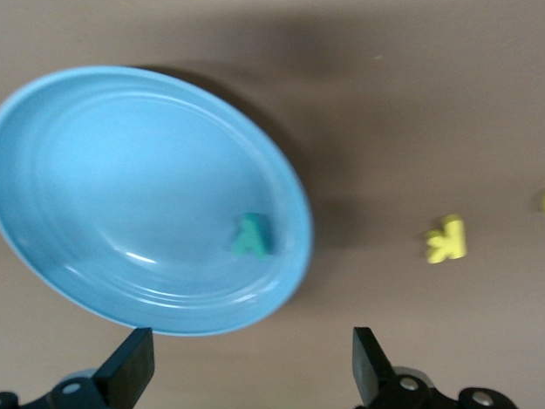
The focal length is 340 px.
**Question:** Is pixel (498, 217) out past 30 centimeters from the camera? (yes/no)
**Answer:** No.

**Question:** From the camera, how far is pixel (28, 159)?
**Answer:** Roughly 19.8 centimeters.

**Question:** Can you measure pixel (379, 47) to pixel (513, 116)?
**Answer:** Roughly 8.4 centimeters.

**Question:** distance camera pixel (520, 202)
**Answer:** Roughly 20.8 centimeters.

